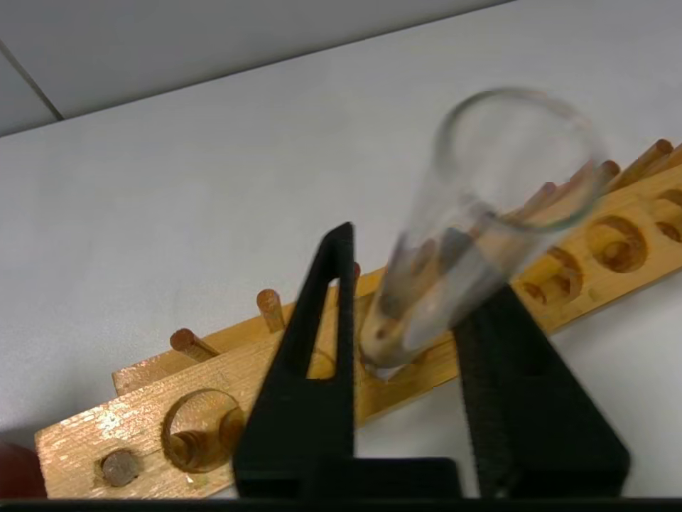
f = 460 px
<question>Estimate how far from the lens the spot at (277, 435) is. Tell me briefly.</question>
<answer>Somewhere near 7.2 cm.</answer>
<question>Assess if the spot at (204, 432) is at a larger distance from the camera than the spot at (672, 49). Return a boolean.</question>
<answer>False</answer>
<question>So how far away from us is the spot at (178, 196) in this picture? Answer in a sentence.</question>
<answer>The spot at (178, 196) sits about 25.4 cm away.</answer>
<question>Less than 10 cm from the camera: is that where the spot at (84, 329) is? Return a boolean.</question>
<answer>False</answer>
